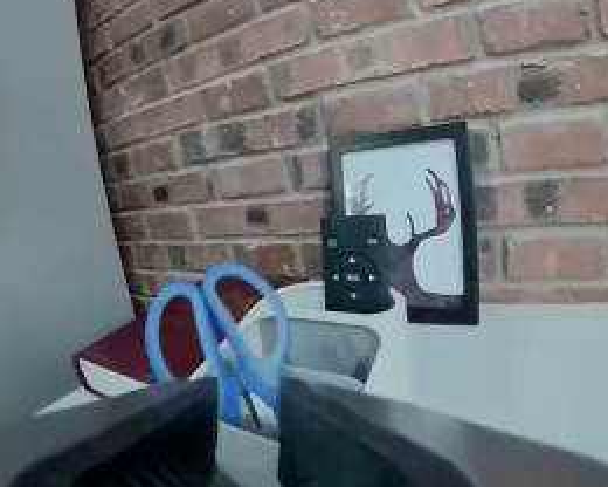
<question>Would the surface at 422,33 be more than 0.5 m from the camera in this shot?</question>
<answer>no</answer>
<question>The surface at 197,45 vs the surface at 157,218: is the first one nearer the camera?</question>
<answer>yes</answer>
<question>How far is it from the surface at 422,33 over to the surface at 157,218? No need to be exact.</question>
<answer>about 0.50 m</answer>
